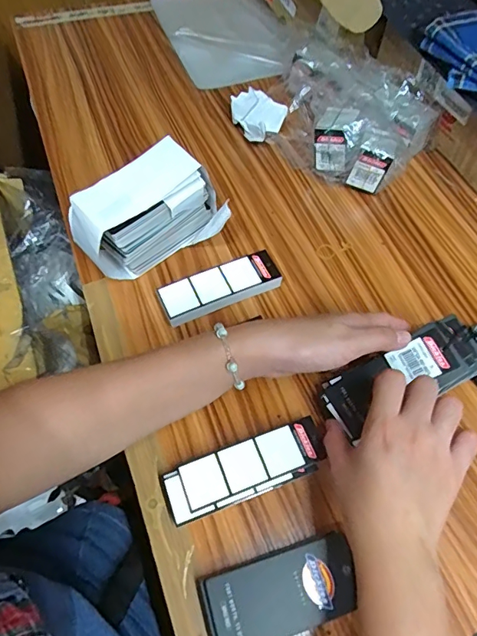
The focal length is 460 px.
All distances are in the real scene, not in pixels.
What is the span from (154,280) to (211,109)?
28.1 centimetres

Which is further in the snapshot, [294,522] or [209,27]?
[209,27]

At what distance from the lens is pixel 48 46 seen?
0.68 m

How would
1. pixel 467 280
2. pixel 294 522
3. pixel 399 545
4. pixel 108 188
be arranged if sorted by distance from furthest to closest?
pixel 467 280, pixel 108 188, pixel 294 522, pixel 399 545

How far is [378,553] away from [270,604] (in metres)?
0.09

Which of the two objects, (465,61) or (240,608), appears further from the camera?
(465,61)

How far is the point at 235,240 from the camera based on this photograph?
508 mm

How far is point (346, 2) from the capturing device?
0.53 m

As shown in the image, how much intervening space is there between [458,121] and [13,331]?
21.21 inches

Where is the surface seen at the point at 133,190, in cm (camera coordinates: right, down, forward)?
(-9.6, -11.7, 41.6)

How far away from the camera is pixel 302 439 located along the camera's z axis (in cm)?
37.9

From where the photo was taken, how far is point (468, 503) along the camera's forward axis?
379 millimetres

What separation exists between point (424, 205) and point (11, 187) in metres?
0.50

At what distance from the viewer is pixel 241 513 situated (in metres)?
0.37

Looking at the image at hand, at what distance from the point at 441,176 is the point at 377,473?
0.42m

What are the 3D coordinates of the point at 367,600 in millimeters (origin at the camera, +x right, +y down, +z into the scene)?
(77, 168, 272)

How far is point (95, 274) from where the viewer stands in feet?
1.59

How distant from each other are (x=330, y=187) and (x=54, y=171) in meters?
0.34

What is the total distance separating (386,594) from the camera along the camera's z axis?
0.876 ft

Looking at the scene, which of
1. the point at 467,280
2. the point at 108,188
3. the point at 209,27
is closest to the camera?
the point at 108,188

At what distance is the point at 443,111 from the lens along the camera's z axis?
554mm

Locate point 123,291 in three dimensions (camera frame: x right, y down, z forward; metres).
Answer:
(-0.117, -0.027, 0.465)

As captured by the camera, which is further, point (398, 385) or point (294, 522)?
point (294, 522)
